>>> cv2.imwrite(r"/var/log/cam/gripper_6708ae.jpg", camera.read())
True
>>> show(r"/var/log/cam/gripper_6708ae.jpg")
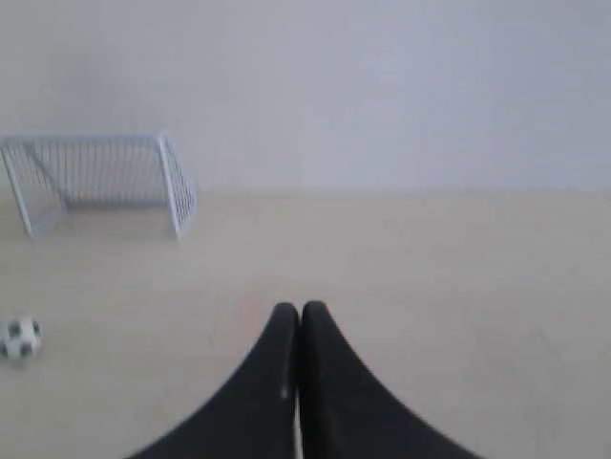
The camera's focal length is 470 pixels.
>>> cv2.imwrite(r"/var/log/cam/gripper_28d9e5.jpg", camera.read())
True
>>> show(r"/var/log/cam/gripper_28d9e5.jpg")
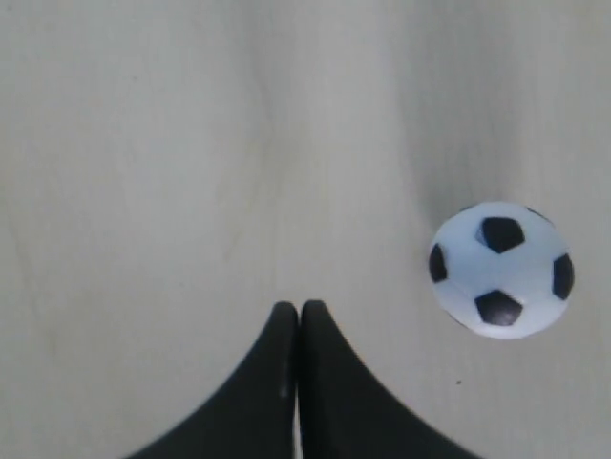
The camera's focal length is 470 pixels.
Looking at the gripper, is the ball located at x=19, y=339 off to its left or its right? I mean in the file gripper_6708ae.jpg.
Confirmed: left.
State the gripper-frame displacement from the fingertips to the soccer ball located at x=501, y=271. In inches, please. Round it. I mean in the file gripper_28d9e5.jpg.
Should be 2 inches right, 1 inch up and 0 inches back.
